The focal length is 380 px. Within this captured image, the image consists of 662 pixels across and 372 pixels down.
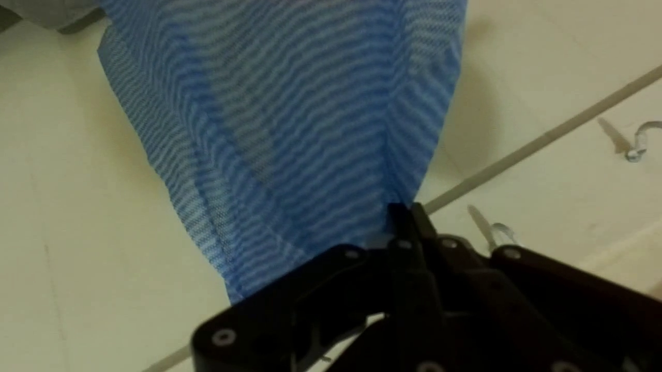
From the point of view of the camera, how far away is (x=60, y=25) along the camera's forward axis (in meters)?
0.504

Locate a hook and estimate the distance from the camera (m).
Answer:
(502, 228), 0.314 m

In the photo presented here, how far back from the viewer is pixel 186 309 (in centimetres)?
36.0

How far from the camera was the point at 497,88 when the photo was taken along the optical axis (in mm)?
362

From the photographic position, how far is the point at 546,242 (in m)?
0.300

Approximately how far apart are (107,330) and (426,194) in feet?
1.108

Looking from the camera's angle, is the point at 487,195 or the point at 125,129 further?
the point at 125,129

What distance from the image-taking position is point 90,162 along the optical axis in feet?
1.495

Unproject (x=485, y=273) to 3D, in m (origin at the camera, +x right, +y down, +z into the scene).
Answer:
(0.042, 0.024, 0.103)

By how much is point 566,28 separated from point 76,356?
576 mm

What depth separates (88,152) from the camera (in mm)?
462

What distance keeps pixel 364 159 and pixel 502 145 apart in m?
0.223

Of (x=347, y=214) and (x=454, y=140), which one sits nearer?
(x=347, y=214)

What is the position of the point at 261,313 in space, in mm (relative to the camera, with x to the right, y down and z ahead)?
(-17, 31, 93)

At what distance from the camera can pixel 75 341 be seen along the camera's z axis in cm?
38.0

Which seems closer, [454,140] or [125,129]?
[454,140]

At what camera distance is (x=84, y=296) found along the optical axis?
1.297 feet

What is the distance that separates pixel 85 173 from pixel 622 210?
0.541 metres
